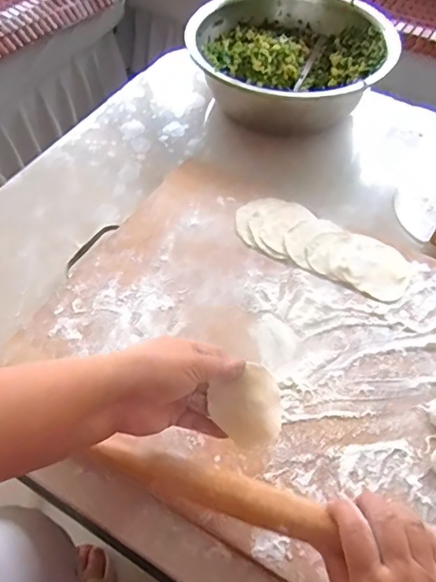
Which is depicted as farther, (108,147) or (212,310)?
(108,147)

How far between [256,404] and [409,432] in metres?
0.145

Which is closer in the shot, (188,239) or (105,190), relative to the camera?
(188,239)

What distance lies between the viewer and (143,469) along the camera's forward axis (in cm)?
38.8

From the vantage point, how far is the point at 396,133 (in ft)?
2.300

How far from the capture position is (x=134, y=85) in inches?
29.56

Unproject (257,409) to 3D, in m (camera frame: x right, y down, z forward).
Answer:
(0.031, 0.092, 0.394)

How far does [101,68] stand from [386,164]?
833mm

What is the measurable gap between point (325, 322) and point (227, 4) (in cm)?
51.1

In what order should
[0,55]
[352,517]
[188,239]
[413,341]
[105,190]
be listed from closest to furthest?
[352,517], [413,341], [188,239], [105,190], [0,55]

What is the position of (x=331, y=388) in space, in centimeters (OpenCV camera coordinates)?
(10.3, 8.9, 45.9)

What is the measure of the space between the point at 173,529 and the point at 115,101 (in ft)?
1.904

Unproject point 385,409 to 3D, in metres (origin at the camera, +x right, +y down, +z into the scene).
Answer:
(0.148, 0.105, 0.447)

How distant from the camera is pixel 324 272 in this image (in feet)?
1.767

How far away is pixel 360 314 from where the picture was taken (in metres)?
0.507

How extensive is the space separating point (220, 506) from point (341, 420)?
13.7 centimetres

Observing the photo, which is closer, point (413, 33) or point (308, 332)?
point (308, 332)

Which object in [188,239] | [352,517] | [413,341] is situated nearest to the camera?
[352,517]

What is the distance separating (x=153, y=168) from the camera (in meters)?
0.665

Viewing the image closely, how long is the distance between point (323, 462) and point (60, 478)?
8.82 inches

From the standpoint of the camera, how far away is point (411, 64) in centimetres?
101.2

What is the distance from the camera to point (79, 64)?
1173mm

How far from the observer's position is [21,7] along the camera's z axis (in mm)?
1042
